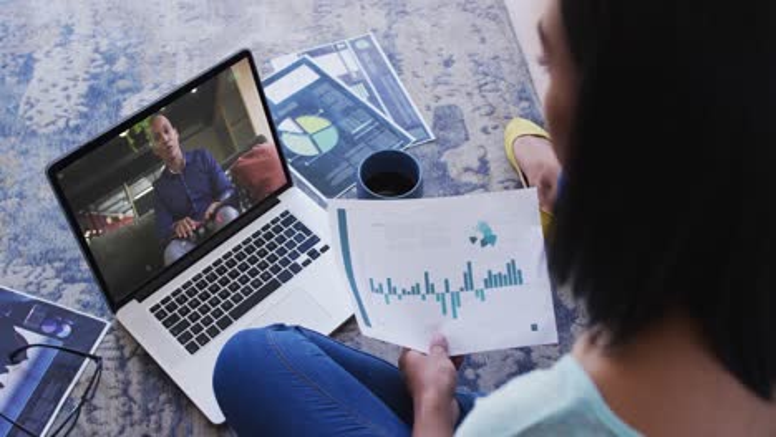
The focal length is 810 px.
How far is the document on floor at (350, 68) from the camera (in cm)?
126.4
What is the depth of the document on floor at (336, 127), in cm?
118.8
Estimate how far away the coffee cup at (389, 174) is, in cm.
98.6
